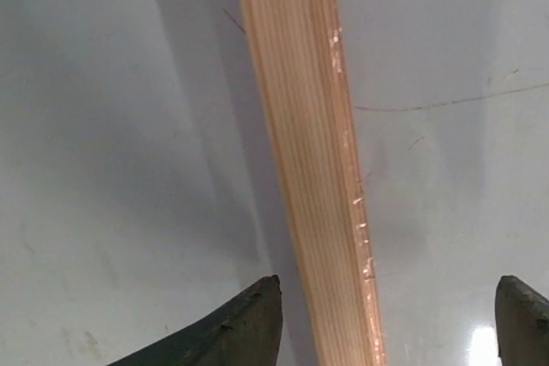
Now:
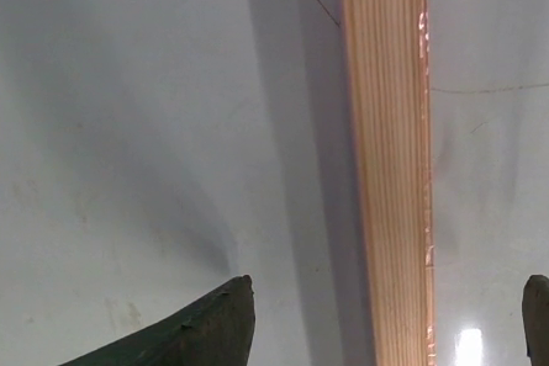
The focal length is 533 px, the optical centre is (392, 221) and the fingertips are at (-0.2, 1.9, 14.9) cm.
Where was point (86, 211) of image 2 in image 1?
[34, 244]
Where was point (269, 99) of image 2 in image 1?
[198, 127]
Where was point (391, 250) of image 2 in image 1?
[323, 266]
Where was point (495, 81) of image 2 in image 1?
[428, 98]
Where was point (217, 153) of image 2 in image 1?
[155, 182]
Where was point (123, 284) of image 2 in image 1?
[78, 313]
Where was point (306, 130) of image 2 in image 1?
[236, 154]
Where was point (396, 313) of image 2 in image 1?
[336, 328]
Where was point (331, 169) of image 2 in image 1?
[264, 191]
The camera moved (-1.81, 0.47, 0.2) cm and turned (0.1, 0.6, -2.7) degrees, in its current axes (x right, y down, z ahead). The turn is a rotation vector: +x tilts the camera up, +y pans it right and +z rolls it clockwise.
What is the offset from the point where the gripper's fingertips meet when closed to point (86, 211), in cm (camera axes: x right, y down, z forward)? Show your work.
Same point in image 1: (34, 244)
Lens distortion: small
Without the rotation = (34, 244) rotated by (-0.1, -0.6, 2.7) degrees = (25, 228)
Shift in x = 25 - 86 = -61 px
Pixels from centre = 25 - 392 = -367 px
Depth = (focal length * move right - pixels from centre * move ahead) / shift = (533 * (-1.81) - (-367) * 0.2) / (-61) = (-964.73 - (-73.4)) / (-61) = -891.33 / (-61) = 14.6 cm
Right of the camera = (x - centre x) * depth / focal length = (86 - 392) * 14.6 / 533 = -8.4 cm
Down from the camera = (y - centre y) * depth / focal length = (211 - 221) * 14.6 / 533 = -0.3 cm
From the fingertips = (right, down, depth) - fingertips = (-8.4, -0.3, 14.6) - (-0.2, 1.9, 14.9) = (-8.2, -2.2, -0.3) cm
Between the fingers? no
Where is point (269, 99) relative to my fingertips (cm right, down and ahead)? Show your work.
Same point in image 1: (198, 127)
Lens distortion: small
Without the rotation = (198, 127) rotated by (-0.1, -0.6, 2.7) degrees = (196, 118)
Shift in x = 196 - 269 = -73 px
Pixels from centre = 196 - 392 = -196 px
Depth = (focal length * move right - pixels from centre * move ahead) / shift = (533 * (-1.81) - (-196) * 0.2) / (-73) = (-964.73 - (-39.2)) / (-73) = -925.53 / (-73) = 12.7 cm
Right of the camera = (x - centre x) * depth / focal length = (269 - 392) * 12.7 / 533 = -2.9 cm
Down from the camera = (y - centre y) * depth / focal length = (99 - 221) * 12.7 / 533 = -2.9 cm
From the fingertips = (right, down, depth) - fingertips = (-2.9, -2.9, 12.7) - (-0.2, 1.9, 14.9) = (-2.7, -4.8, -2.2) cm
Between the fingers? no
